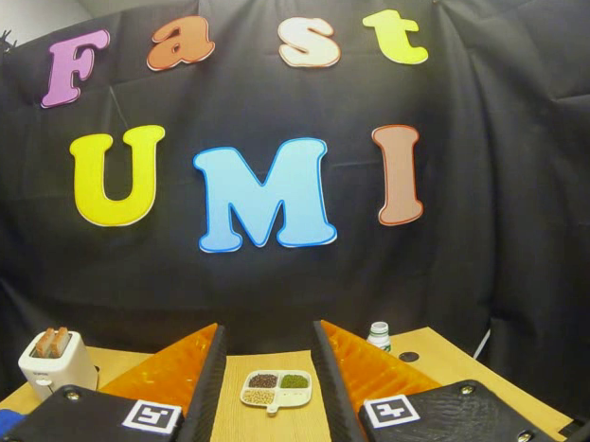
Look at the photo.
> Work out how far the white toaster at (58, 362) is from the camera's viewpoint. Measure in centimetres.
The camera is separated from the white toaster at (58, 362) by 36.2 centimetres.
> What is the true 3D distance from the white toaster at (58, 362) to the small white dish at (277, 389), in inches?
A string stretched from the white toaster at (58, 362) to the small white dish at (277, 389) would measure 17.8 inches.
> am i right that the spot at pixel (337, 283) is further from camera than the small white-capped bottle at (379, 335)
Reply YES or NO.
YES.
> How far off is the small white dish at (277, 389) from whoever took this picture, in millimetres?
In camera coordinates, the small white dish at (277, 389) has a depth of 571 millimetres.
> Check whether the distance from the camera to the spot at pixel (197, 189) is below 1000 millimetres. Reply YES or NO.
YES.
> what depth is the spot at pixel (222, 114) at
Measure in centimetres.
From where the picture was taken, the spot at pixel (222, 114) is about 68.5 centimetres away.
